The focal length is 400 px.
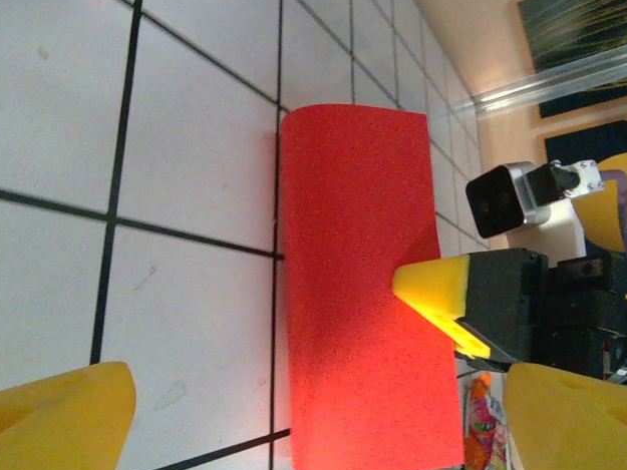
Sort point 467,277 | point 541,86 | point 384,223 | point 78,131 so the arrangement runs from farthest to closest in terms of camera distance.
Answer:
point 541,86 → point 384,223 → point 467,277 → point 78,131

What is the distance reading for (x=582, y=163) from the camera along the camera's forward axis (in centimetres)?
24.3

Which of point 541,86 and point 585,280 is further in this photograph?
point 541,86

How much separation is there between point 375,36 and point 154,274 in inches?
14.04

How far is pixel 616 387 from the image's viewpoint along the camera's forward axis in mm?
77

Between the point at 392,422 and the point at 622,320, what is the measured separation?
0.122m

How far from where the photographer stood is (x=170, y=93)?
19.0 centimetres

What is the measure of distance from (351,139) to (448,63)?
0.546 m

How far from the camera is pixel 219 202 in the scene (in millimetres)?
206

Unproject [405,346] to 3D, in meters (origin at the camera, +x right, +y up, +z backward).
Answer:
(0.049, -0.059, -0.209)

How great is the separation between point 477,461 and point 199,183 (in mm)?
447

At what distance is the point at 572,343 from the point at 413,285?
0.079 meters

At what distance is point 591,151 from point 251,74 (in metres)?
0.730

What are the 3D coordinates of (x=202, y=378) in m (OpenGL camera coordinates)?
(-0.052, -0.067, -0.183)

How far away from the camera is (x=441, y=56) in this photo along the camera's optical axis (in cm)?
63.5

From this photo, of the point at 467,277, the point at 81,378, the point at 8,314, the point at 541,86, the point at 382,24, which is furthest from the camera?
the point at 541,86

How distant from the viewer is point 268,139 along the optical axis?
0.246 m

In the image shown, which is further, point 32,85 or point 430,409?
point 430,409

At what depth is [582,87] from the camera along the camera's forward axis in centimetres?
73.4

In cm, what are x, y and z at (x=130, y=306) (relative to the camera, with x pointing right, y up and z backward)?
(-7.4, -2.9, -16.0)

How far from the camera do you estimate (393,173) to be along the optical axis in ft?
0.744

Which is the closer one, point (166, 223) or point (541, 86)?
point (166, 223)

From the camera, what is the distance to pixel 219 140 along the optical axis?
0.212 m
